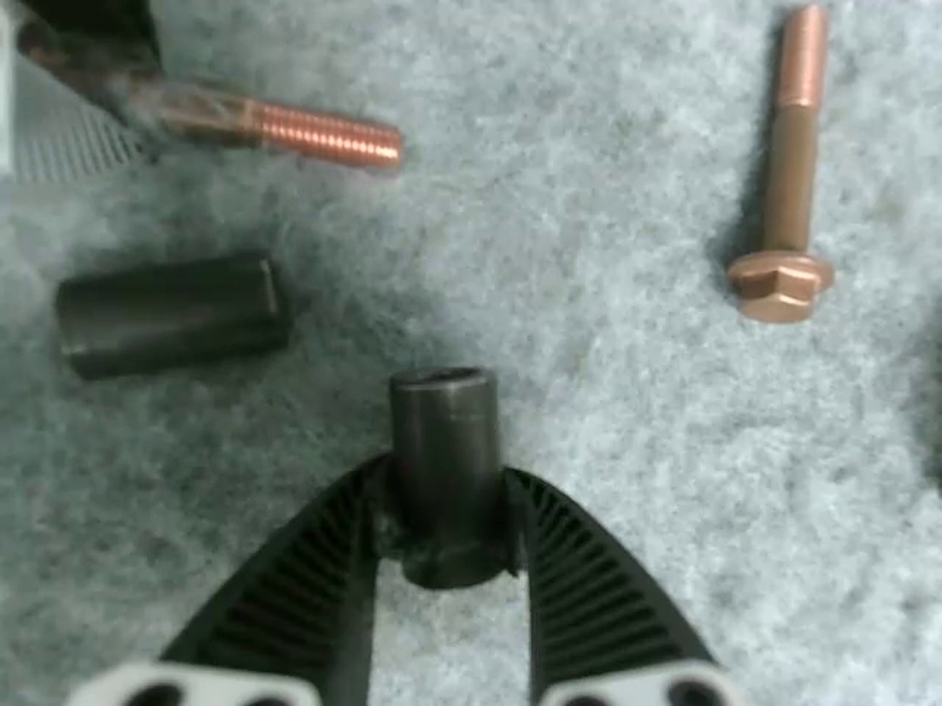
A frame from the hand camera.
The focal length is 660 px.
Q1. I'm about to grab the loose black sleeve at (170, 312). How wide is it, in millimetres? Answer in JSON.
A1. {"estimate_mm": 18}

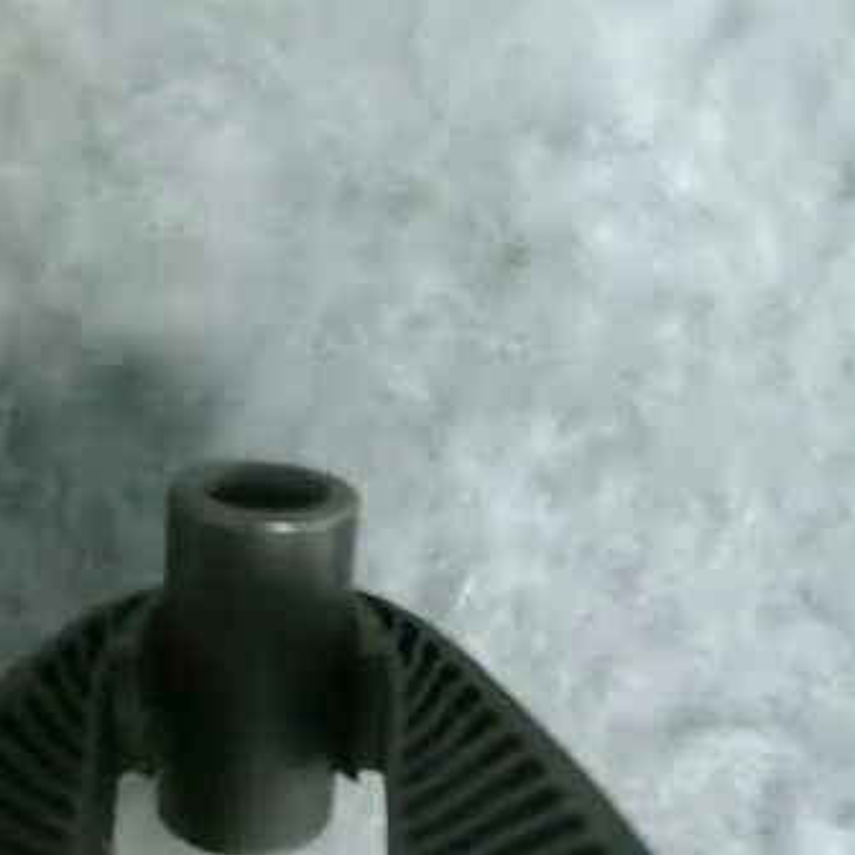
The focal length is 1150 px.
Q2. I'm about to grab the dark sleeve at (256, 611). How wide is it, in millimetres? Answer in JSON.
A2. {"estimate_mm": 24}

